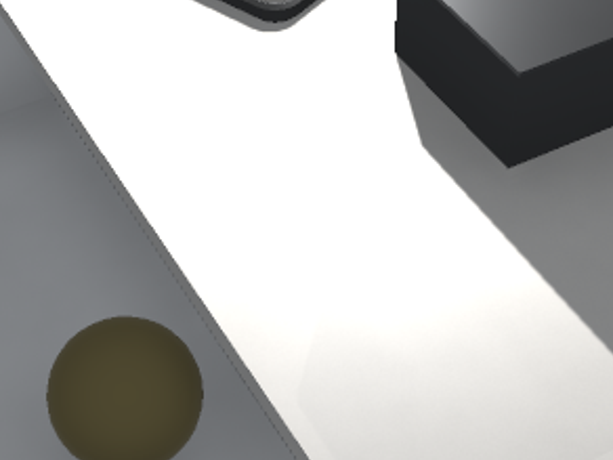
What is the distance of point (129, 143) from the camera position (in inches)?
17.95

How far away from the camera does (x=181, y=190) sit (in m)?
0.441

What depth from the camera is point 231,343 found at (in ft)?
1.305

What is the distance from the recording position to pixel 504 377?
0.389 metres

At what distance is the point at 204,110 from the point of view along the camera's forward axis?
18.40 inches
